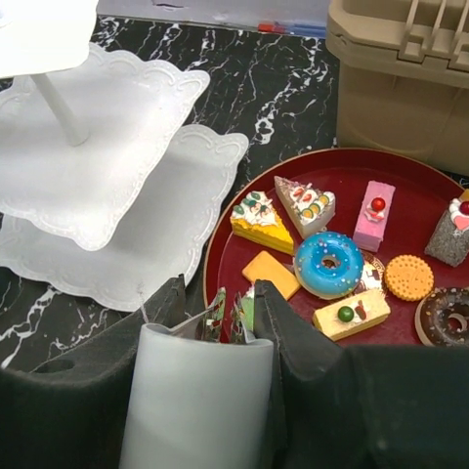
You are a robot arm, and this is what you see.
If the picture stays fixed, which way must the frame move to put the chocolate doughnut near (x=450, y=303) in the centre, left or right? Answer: right
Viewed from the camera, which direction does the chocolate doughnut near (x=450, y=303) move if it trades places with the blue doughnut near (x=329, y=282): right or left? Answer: left
